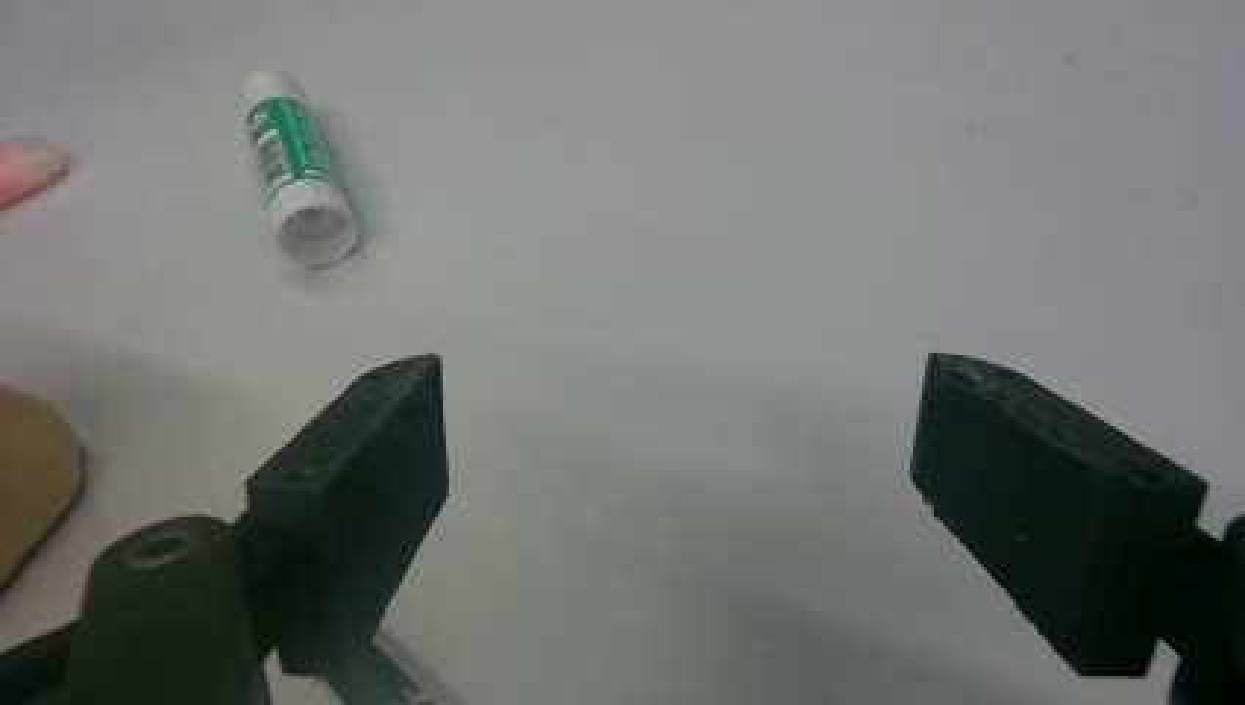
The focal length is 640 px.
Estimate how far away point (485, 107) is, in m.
0.257
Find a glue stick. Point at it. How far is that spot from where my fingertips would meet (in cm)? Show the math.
Where the fingertips would meet: pixel (671, 388), depth: about 11.2 cm
Glue stick: pixel (309, 207), depth: about 20.1 cm
Ahead = object depth - fingertip depth = 20.1 - 11.2 = 8.9 cm
Right of the fingertips: about -10.7 cm
Down from the fingertips: about -5.2 cm
Total distance = sqrt(ahead^2 + right^2 + down^2) = sqrt(8.9^2 + (-10.7)^2 + (-5.2)^2) = 14.9 cm
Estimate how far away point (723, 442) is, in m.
0.158
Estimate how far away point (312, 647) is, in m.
0.066
